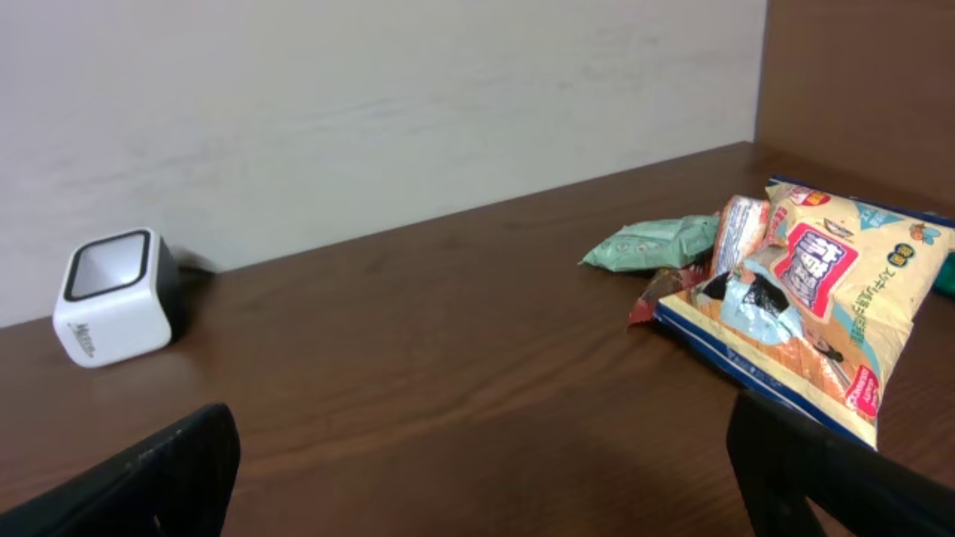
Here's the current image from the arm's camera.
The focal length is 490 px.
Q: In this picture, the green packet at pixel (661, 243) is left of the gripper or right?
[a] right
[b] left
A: [a]
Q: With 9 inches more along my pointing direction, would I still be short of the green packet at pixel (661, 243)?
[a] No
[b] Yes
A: [b]
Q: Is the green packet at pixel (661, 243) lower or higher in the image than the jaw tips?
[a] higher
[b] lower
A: [a]
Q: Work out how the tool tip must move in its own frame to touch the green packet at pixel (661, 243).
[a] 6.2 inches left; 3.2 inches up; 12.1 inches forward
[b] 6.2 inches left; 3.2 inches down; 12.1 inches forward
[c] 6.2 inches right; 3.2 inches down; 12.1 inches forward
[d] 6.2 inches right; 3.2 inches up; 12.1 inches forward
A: [c]
